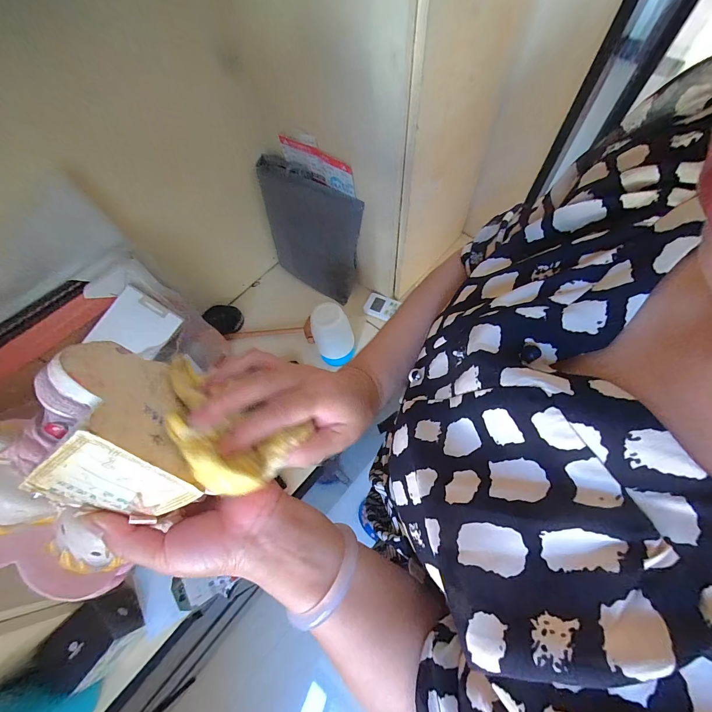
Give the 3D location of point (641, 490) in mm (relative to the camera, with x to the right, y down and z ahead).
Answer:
(105, 49, 119)

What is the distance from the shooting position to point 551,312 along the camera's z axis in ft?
0.557

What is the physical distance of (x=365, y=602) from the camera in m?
0.231

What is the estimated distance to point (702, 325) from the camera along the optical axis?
5.00 inches

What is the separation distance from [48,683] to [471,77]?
1037 millimetres

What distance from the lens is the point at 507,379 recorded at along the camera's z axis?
0.517 feet

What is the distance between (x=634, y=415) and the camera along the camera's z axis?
12.5cm

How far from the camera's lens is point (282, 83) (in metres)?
0.444

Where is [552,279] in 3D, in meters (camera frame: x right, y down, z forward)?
(0.112, -0.044, 0.184)

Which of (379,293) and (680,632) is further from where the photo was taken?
(379,293)

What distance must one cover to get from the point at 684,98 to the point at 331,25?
0.356 meters

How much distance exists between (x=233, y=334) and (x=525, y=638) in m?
0.721

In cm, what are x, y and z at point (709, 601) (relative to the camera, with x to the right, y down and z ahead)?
(10.4, 7.2, 9.5)

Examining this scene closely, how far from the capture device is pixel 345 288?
0.780 m

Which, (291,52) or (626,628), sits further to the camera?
(291,52)

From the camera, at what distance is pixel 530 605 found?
12.7 cm

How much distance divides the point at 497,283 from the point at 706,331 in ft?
0.364

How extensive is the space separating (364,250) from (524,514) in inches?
23.00

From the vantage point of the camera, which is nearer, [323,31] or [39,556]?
[39,556]

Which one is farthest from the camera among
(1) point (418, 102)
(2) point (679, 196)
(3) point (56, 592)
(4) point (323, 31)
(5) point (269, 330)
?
(5) point (269, 330)

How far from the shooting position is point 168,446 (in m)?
0.186

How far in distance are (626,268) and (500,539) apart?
147 millimetres

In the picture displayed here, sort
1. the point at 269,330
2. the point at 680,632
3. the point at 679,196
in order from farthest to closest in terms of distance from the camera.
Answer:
the point at 269,330
the point at 679,196
the point at 680,632
